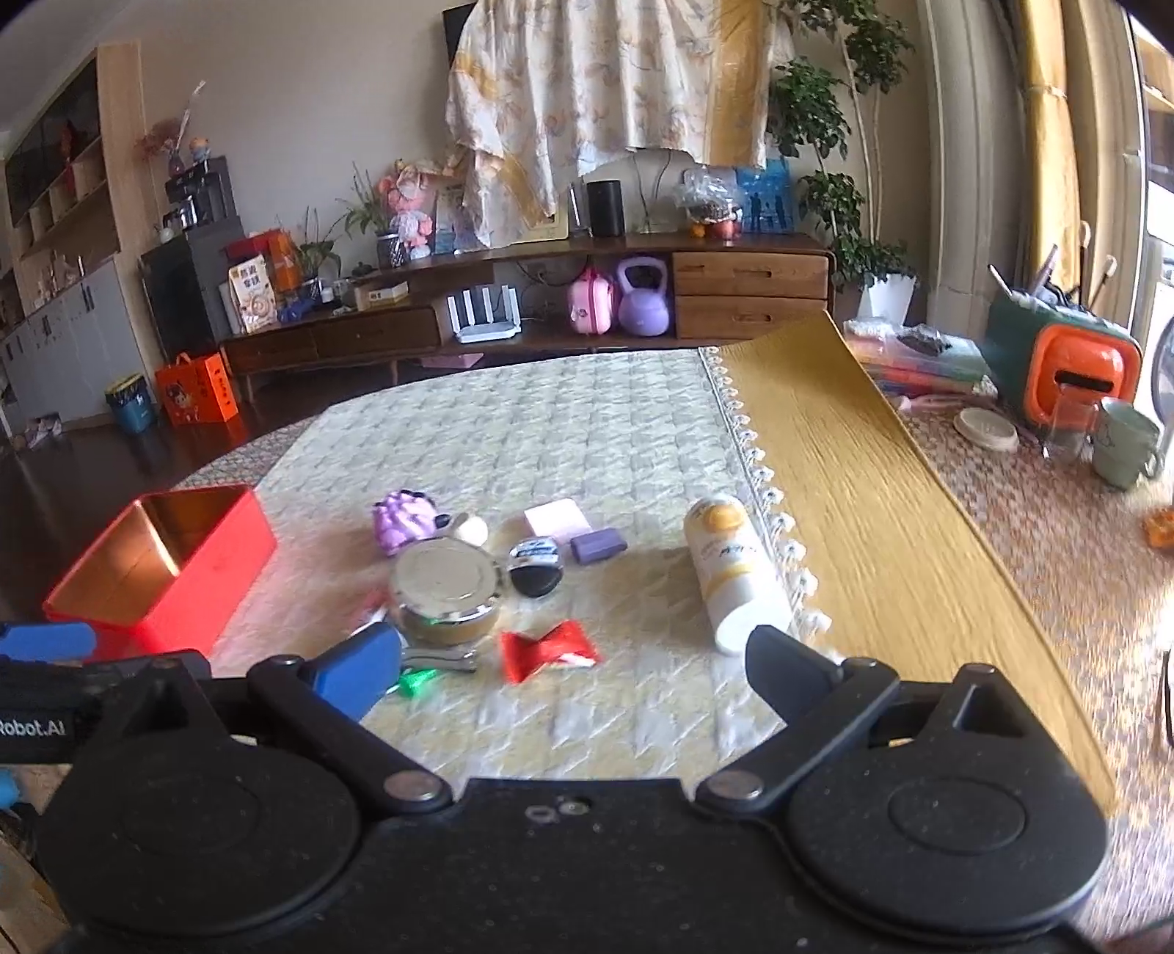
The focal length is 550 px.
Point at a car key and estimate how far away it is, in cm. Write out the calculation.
Location: (536, 566)
Edge pixels: (509, 574), (562, 561)
Apparent span = √((562 - 509)² + (574 - 561)²) = 55 px
Real span ≈ 3.7 cm
Distance = focal length × real span / apparent span = 550 × 3.7 / 55 = 37.0 cm
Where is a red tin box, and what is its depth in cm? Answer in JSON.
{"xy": [213, 569], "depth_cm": 35.5}
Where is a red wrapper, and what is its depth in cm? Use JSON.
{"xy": [547, 649], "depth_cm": 29.9}
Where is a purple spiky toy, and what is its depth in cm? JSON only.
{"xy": [403, 518], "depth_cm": 39.1}
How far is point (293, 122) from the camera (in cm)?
173.3
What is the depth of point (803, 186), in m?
1.561
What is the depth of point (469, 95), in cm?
148.4
